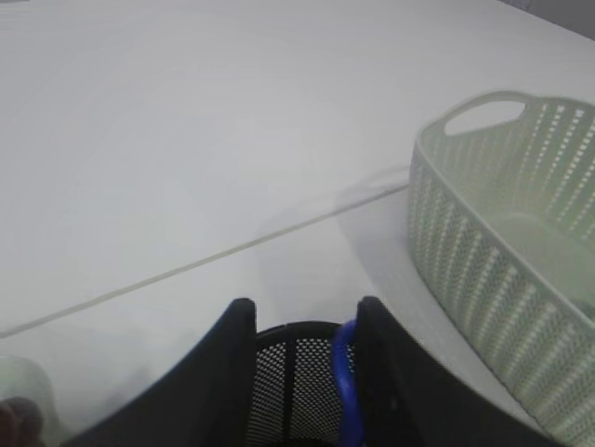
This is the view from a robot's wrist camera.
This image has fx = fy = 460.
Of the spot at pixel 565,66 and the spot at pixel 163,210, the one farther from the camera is the spot at pixel 565,66.
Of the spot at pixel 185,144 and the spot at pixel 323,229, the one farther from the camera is the spot at pixel 185,144.
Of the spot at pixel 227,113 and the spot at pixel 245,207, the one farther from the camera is the spot at pixel 227,113.
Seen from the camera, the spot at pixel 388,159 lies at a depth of 411 millimetres.
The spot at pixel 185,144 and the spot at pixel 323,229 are 160 millimetres apart.
